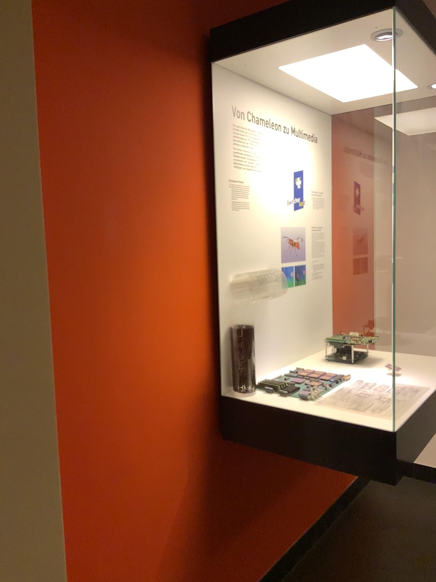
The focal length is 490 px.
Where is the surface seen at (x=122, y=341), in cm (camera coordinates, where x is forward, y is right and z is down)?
(132, -26, 15)

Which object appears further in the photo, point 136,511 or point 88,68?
point 136,511

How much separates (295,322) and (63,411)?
41.9 inches

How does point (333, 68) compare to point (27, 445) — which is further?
point (333, 68)

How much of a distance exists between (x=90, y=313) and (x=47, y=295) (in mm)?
211

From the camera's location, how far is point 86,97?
47.0 inches

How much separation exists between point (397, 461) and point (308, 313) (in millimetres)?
754

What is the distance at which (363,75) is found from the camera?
168 centimetres

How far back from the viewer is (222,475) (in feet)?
5.61

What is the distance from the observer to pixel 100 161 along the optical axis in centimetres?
124

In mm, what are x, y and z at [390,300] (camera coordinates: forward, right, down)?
(1305, 465, 41)

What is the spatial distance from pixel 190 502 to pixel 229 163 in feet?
3.72

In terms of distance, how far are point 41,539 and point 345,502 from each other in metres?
1.96

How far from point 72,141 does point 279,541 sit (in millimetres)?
1776

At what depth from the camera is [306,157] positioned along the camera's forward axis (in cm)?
191

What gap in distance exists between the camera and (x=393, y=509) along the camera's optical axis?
2.51m

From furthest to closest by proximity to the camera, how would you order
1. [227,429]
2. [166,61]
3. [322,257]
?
[322,257] → [227,429] → [166,61]

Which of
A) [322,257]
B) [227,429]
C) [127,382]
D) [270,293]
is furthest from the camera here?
[322,257]

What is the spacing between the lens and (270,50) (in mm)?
1438

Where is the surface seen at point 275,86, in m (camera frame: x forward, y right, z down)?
(1.80, 0.21, -0.73)

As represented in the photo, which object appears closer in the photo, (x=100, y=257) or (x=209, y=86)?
(x=100, y=257)

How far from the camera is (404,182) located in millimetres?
1835

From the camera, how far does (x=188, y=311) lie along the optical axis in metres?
1.55
